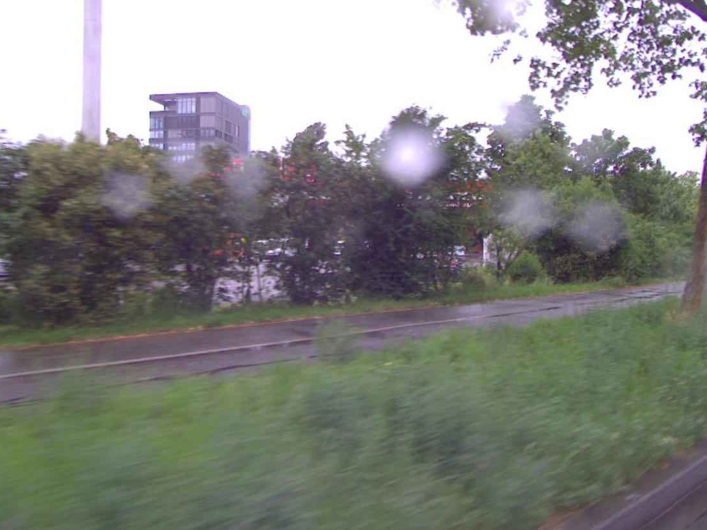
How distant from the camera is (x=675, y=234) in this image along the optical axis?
3295cm

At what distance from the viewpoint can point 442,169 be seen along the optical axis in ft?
54.0

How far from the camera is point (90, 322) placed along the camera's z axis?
1000 centimetres

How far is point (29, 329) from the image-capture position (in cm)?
958

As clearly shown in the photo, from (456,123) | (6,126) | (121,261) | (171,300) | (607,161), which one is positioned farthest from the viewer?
(607,161)

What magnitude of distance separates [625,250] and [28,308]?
21.6 m

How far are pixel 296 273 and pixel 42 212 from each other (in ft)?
21.2

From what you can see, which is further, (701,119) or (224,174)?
(701,119)

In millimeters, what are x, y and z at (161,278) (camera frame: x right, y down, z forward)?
(-3782, 266, 12350)

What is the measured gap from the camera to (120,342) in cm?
892

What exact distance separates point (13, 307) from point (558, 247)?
2093 cm

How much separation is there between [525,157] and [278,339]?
507 inches

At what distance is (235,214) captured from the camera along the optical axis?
13.6 meters

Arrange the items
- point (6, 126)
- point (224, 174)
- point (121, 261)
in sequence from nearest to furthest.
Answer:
1. point (6, 126)
2. point (121, 261)
3. point (224, 174)

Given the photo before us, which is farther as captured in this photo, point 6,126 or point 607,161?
point 607,161

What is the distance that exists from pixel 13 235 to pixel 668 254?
27.6 meters

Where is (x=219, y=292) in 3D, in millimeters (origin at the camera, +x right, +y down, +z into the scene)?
(-2705, 532, 12724)

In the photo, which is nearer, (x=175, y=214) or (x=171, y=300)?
(x=175, y=214)

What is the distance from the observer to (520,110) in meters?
36.2

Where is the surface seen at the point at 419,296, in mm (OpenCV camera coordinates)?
(1760, 814, 17432)

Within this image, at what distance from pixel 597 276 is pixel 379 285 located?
11.9 m

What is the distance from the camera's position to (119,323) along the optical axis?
10.2 metres

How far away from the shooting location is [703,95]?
2174cm
